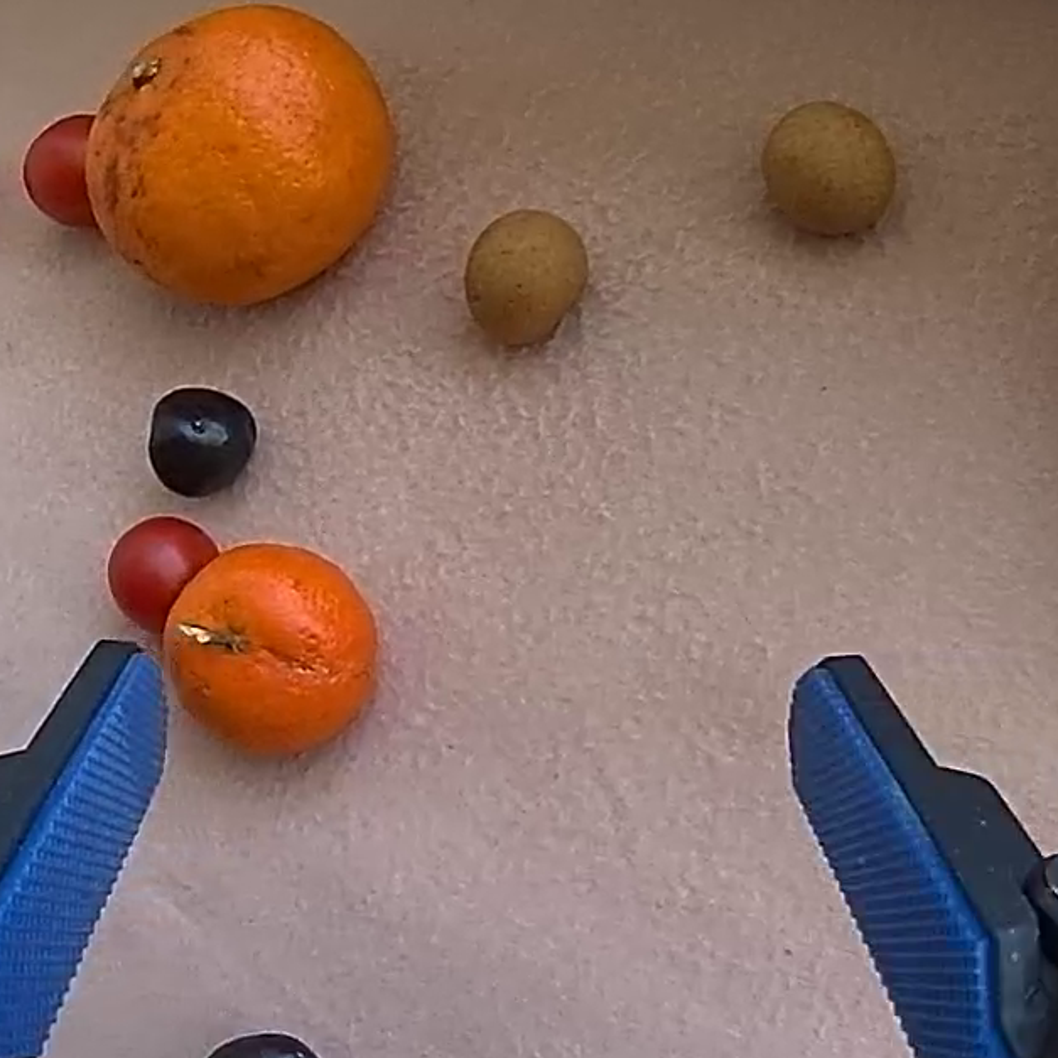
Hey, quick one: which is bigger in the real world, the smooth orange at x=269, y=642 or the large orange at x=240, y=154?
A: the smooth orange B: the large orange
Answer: B: the large orange
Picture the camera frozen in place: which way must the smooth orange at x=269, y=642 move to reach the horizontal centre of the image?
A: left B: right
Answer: B: right
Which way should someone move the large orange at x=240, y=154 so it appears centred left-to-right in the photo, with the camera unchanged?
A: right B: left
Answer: A: right
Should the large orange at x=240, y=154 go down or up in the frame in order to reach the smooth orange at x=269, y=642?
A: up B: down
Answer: B: down
